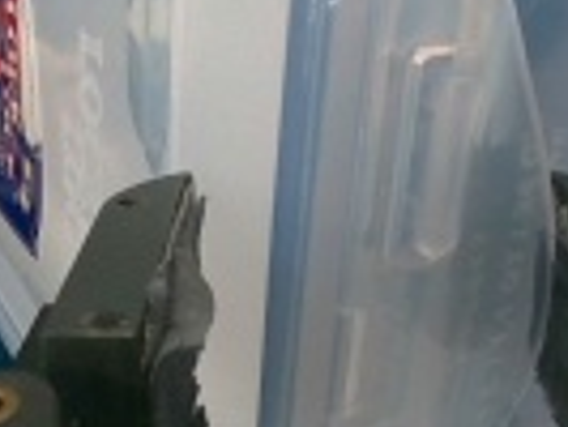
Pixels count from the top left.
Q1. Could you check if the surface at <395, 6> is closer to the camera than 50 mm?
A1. No

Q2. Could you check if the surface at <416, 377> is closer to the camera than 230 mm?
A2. Yes

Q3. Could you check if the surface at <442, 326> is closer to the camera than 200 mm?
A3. Yes

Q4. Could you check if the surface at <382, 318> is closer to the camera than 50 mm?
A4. No

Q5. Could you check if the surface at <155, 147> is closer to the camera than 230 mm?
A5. Yes

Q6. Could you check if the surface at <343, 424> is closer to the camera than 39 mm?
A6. No

